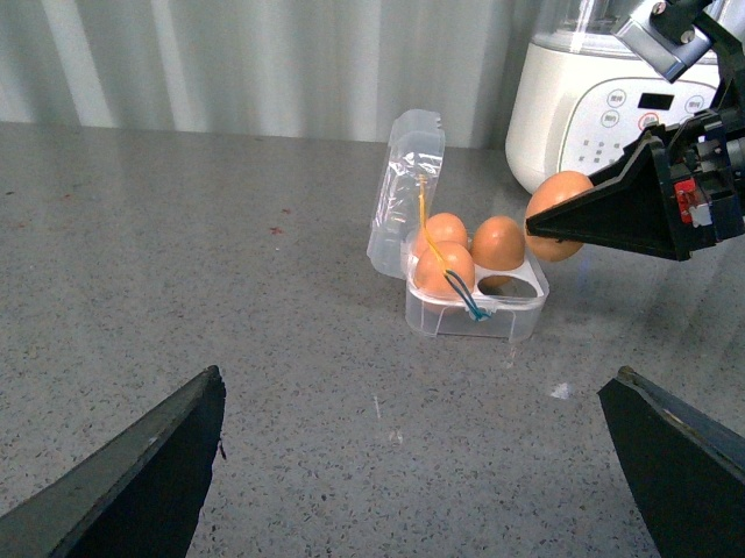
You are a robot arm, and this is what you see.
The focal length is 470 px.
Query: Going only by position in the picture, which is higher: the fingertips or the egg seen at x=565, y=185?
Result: The egg seen at x=565, y=185
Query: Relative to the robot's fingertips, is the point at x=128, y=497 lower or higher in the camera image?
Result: Lower
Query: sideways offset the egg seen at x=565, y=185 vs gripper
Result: Right 11.0cm
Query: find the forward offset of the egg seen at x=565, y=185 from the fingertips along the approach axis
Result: 19.8cm
